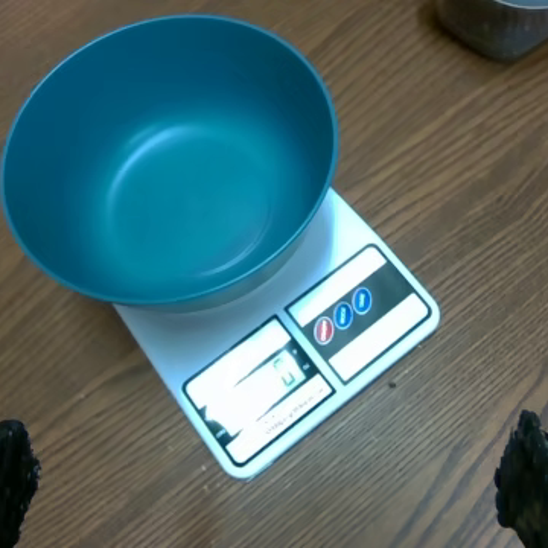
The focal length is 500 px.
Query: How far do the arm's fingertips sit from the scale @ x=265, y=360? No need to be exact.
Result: 0.19 m.
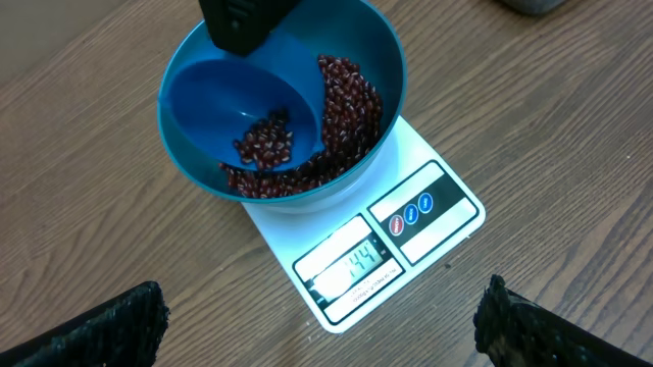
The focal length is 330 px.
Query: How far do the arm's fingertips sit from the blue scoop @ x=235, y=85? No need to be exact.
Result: 0.14 m.
